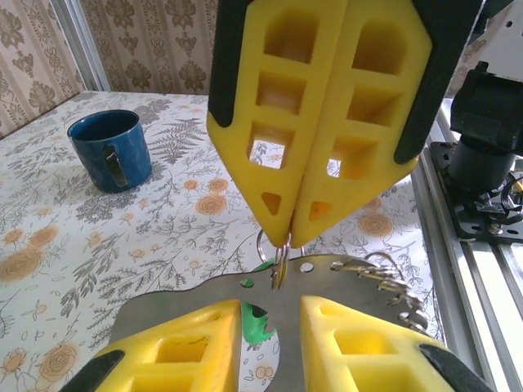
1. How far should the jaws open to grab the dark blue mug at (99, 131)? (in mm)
83
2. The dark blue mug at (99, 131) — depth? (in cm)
44.4
